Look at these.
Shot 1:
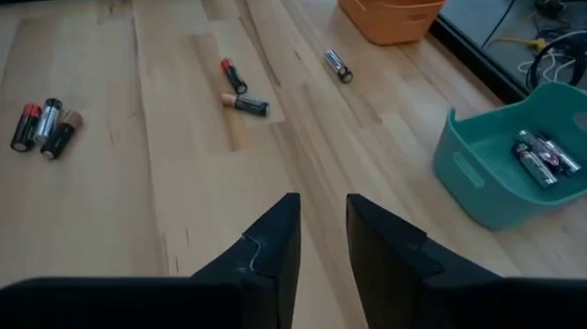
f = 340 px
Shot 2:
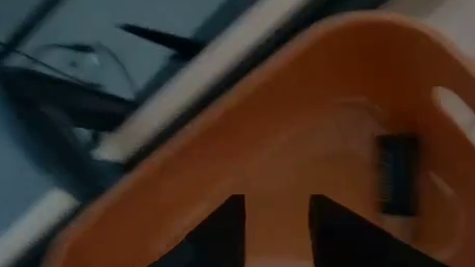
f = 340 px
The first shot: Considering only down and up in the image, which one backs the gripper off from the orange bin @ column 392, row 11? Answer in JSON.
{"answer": "down"}
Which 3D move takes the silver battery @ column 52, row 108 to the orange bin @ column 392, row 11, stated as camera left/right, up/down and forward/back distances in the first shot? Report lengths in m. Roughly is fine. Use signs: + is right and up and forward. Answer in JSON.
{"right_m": 0.35, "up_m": 0.12, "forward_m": 0.08}
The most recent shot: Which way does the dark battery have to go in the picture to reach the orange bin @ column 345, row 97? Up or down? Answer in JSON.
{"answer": "up"}
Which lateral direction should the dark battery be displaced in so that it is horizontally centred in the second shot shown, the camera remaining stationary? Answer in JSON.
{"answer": "left"}
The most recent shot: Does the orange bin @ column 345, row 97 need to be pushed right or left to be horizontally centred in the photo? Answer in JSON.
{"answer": "left"}
